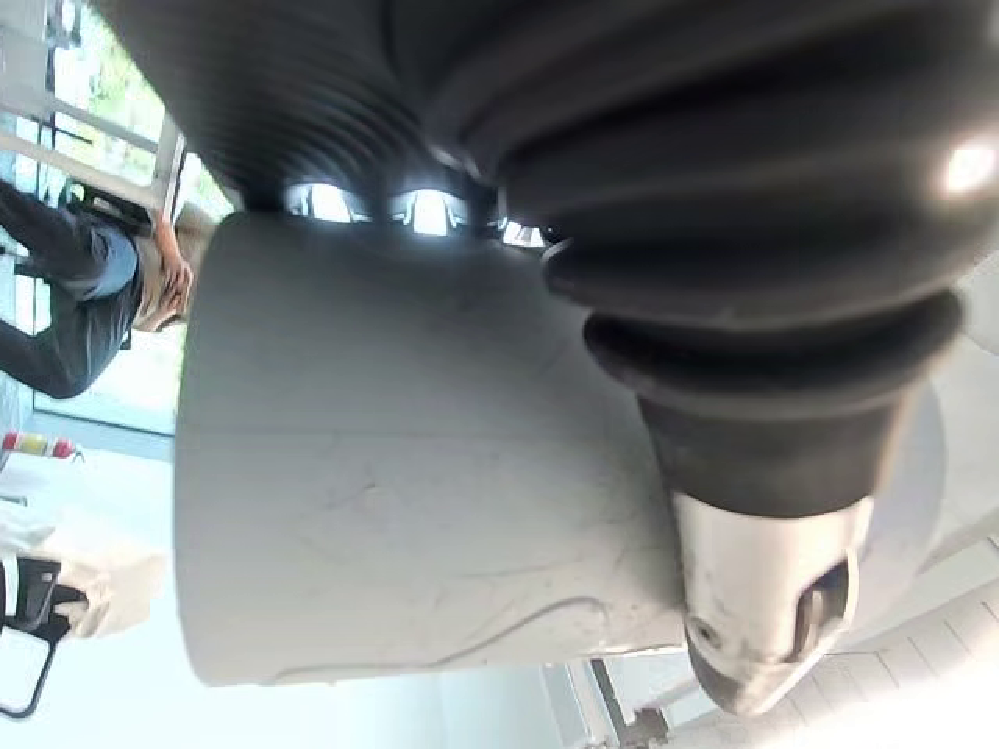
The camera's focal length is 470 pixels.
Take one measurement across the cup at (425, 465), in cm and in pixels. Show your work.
Actual span ≈ 7.9 cm
Edges: (418, 238), (432, 670)
Apparent span = √((432 - 418)² + (670 - 238)²) = 432 px
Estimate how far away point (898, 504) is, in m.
0.087
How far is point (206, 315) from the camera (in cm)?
7.5
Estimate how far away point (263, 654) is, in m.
0.075
